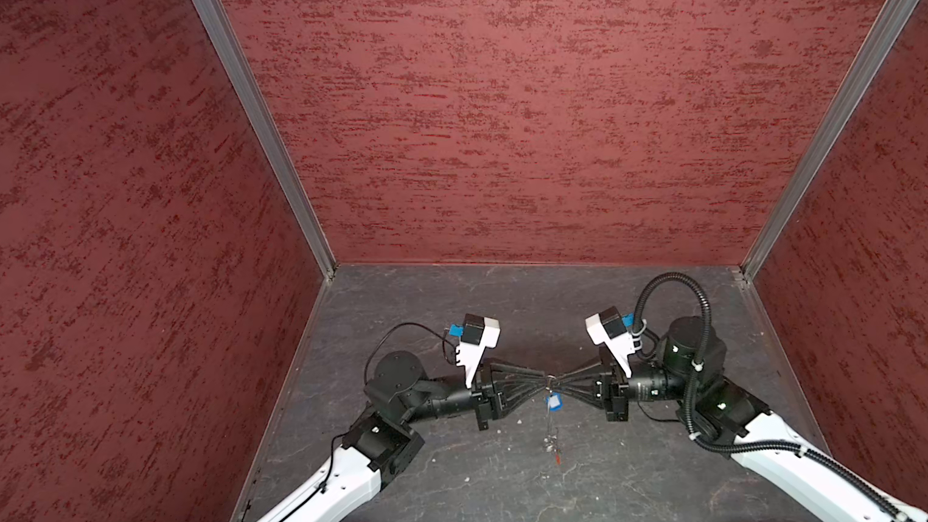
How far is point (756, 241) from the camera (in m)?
1.20
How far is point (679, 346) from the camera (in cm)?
55.0
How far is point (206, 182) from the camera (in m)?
0.79
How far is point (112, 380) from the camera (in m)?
0.61
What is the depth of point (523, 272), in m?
1.23
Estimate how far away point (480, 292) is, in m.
1.18
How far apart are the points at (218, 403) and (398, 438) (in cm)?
48.1
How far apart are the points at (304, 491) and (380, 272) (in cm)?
80.8
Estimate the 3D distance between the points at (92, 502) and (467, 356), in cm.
53.0
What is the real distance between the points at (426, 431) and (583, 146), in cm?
70.9
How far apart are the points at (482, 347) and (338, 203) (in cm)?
74.6
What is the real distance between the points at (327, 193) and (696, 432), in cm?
98.9
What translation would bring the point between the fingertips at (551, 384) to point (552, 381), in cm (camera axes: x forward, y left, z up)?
-0.6, -0.1, 0.5
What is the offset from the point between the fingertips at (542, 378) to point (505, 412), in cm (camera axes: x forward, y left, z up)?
-1.8, 5.2, -4.5
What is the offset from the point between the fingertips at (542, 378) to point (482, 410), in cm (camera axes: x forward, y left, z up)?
-5.1, 8.1, -3.5
